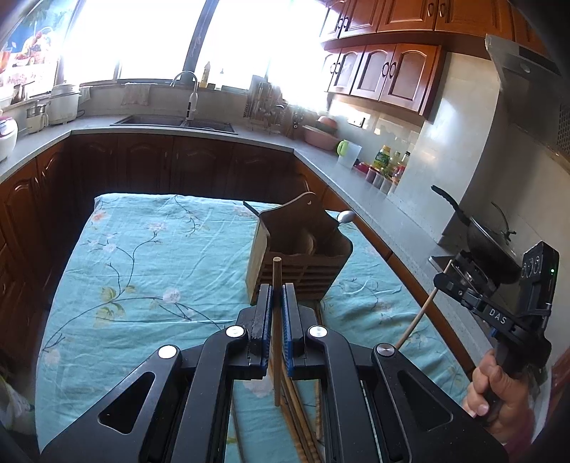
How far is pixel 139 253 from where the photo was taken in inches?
14.10

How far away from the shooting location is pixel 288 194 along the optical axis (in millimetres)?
1322

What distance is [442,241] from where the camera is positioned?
69.8 centimetres

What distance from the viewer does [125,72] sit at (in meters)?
1.066

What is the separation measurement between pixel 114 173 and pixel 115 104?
27.74 inches

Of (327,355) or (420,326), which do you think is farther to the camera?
(420,326)

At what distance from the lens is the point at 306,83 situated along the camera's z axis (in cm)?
156.2

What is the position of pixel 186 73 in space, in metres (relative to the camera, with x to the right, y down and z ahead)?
(-0.657, -1.190, 1.216)

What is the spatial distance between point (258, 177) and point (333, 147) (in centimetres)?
70.9

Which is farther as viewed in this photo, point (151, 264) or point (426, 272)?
point (426, 272)

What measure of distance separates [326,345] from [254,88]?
1.644 m

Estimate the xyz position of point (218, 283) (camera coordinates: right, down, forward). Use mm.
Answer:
(-97, 85, 368)

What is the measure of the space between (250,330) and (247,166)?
125.0cm

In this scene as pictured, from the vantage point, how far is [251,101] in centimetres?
135.1

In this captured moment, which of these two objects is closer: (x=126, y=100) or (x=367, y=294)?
(x=367, y=294)

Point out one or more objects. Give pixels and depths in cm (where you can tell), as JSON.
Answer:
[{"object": "wooden utensil holder", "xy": [299, 256], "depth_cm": 30.9}, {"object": "chopstick", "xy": [276, 285]}]

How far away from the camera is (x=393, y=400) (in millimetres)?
40

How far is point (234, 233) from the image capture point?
0.493 meters
